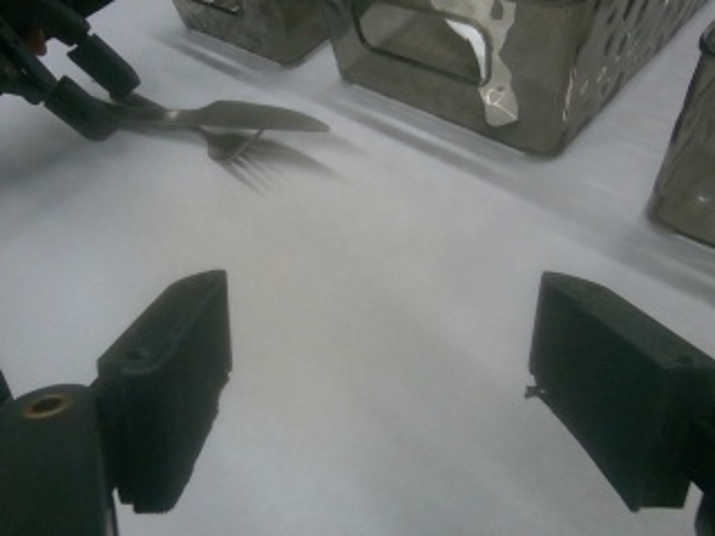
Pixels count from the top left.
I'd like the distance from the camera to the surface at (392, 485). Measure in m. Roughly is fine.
It's about 0.16 meters away.
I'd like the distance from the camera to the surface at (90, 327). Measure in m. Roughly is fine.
It's about 0.23 meters away.
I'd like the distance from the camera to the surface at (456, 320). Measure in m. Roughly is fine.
It's about 0.20 meters away.
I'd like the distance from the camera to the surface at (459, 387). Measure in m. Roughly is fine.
It's about 0.18 meters away.
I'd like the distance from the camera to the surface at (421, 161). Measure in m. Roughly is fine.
It's about 0.25 meters away.
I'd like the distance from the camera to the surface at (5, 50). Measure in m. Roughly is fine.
It's about 0.25 meters away.
